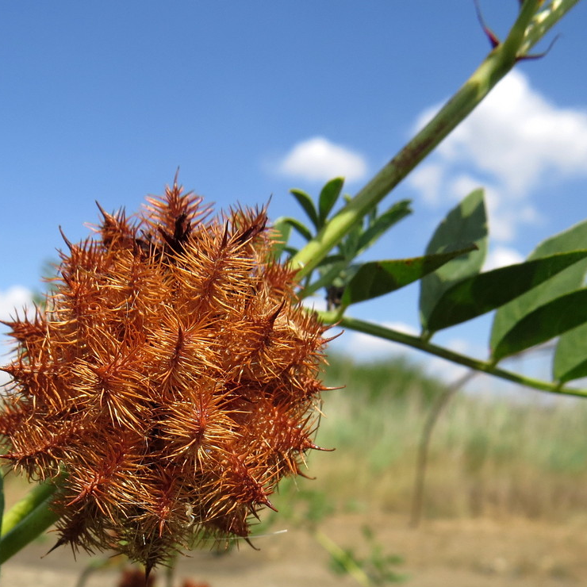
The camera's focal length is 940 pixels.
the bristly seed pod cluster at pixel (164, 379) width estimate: 32 millimetres
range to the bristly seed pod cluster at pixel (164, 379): 90 millimetres
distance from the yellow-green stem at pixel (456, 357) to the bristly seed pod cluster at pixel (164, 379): 54 millimetres
